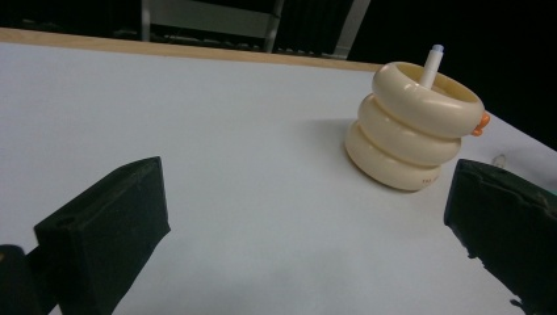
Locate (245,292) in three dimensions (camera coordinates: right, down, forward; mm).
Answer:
(-19, 78, 165)

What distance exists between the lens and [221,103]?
1.062 feet

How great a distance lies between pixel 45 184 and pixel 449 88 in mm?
353

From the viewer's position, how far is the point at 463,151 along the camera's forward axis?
40.1cm

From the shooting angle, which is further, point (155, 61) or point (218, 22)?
point (218, 22)

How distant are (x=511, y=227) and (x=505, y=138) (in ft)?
1.78

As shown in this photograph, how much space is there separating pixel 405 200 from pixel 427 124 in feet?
0.26

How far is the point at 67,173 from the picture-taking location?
7.68 inches

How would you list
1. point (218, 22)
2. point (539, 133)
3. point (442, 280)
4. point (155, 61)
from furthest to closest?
point (218, 22)
point (539, 133)
point (155, 61)
point (442, 280)

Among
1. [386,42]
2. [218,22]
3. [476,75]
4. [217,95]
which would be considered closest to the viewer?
[217,95]

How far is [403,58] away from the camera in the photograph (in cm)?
120.4

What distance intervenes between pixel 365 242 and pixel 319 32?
269.2cm

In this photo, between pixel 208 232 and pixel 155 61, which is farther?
pixel 155 61

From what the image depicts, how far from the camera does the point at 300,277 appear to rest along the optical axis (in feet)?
0.59

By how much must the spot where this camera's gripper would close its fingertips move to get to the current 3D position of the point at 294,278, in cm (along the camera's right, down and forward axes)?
(0.1, 6.9, 6.6)

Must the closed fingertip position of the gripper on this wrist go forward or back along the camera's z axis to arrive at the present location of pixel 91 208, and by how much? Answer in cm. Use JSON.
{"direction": "back", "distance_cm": 5.4}

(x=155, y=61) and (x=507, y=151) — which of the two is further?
(x=507, y=151)

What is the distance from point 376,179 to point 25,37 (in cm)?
45.6

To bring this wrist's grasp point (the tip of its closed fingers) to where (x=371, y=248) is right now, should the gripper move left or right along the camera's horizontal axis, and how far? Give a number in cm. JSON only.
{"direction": "right", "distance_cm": 6.1}

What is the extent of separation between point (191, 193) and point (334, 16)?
2.73 m

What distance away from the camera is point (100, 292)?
6.0cm

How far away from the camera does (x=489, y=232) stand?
0.07 m

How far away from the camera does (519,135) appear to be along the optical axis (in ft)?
1.70

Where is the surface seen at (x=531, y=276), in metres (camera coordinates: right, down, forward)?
(0.055, 0.026, 0.062)

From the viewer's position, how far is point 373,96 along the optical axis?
27.9cm

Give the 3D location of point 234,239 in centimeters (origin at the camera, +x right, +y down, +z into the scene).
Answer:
(-2.9, 5.5, 19.0)

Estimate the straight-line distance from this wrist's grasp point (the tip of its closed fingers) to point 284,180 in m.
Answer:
0.14
